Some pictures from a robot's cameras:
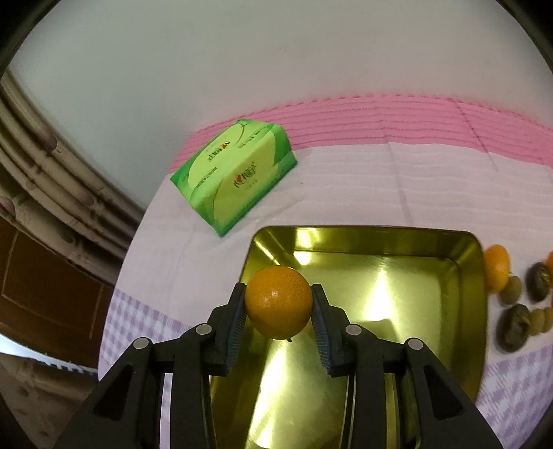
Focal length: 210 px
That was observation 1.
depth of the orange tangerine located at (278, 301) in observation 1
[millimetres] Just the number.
94
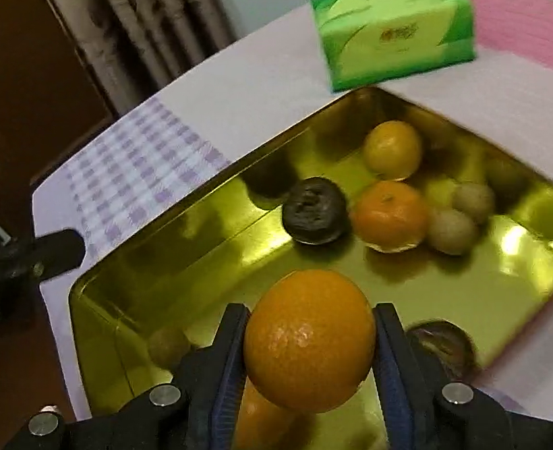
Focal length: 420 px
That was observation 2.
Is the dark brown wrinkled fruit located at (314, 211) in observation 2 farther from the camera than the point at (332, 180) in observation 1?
no
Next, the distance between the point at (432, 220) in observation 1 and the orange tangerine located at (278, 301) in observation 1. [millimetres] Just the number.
280
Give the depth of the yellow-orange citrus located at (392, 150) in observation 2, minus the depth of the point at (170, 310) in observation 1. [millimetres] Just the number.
-101
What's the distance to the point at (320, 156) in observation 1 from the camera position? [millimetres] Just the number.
390
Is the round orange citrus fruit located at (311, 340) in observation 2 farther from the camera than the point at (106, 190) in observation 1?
no
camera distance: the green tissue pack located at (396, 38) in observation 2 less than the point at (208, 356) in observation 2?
no
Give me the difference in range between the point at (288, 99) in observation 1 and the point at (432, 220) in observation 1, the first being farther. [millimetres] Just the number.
159
